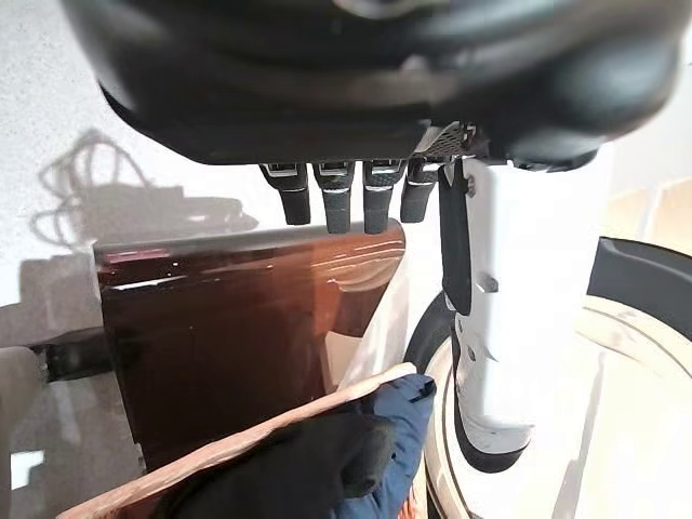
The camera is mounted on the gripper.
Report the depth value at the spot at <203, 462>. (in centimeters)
~19.1 cm

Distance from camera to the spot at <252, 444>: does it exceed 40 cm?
nope

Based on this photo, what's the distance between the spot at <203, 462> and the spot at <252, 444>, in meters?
~0.026 m

